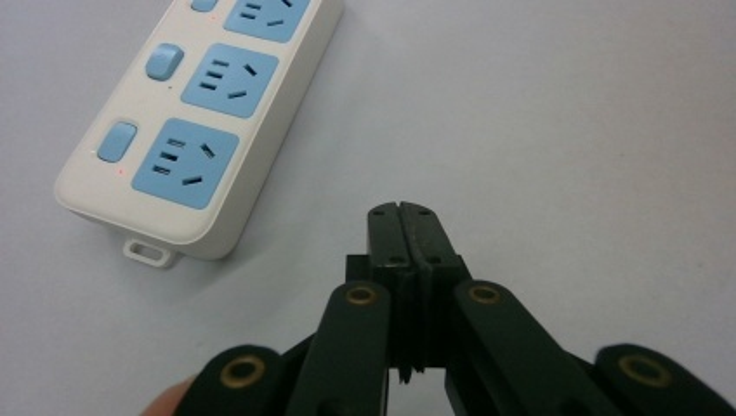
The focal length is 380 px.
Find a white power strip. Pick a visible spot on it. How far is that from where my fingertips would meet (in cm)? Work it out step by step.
Where the fingertips would meet: pixel (400, 233), depth ≈ 11.4 cm
White power strip: pixel (164, 174), depth ≈ 15.0 cm
Ahead = object depth - fingertip depth = 15.0 - 11.4 = 3.6 cm
Right of the fingertips ≈ -9.1 cm
Down from the fingertips ≈ -2.1 cm
Distance = √(ahead² + right² + down²) = √(3.6² + (-9.1)² + (-2.1)²) = 10.0 cm
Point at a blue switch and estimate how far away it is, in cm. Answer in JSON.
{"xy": [164, 59], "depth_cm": 16.6}
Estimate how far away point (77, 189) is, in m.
0.148
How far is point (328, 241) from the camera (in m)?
0.168
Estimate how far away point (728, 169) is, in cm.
17.7
